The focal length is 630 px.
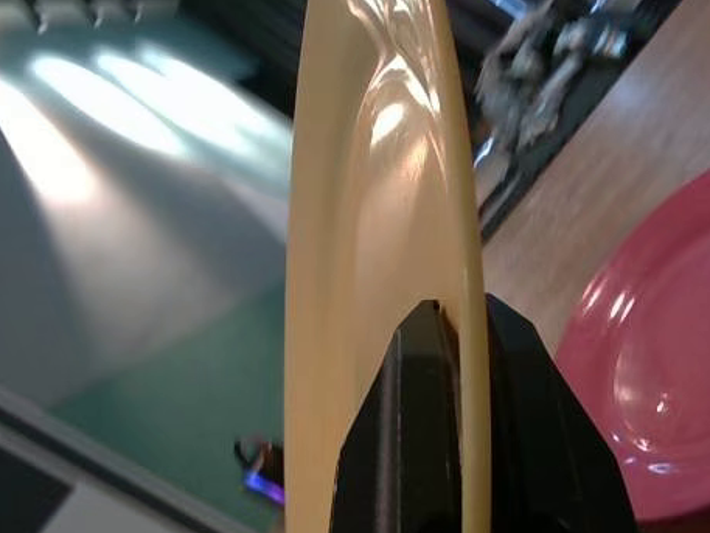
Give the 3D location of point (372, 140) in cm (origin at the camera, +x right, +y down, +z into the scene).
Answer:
(0.5, -3.4, 16.4)

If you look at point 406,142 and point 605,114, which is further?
point 605,114

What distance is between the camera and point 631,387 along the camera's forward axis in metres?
0.30

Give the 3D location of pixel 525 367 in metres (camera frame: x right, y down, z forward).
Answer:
(0.022, 0.013, 0.078)

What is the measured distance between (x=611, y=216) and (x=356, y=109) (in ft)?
1.15

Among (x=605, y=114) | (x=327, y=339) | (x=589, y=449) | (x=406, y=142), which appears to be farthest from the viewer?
(x=605, y=114)

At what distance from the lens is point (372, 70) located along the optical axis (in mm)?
161

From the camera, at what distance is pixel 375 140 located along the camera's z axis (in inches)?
6.37

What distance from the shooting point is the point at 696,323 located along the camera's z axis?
282mm

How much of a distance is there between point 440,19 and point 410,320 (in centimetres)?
4.4

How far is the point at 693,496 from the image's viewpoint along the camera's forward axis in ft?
0.71

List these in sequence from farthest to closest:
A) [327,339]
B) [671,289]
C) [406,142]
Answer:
[671,289]
[327,339]
[406,142]

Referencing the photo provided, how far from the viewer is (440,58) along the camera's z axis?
8.3 cm

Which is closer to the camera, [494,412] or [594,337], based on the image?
[494,412]

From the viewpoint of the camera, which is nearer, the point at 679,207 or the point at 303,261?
the point at 303,261

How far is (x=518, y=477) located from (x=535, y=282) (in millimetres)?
486

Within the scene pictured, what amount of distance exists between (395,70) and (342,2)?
0.123 feet

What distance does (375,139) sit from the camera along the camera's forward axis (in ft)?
0.53

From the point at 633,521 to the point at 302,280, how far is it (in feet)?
0.53

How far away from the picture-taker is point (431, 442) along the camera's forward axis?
7.0 centimetres

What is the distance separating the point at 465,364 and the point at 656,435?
23.4 centimetres

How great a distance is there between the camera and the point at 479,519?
0.214ft

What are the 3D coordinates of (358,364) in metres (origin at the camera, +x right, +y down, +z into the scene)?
(0.001, 0.027, 0.174)
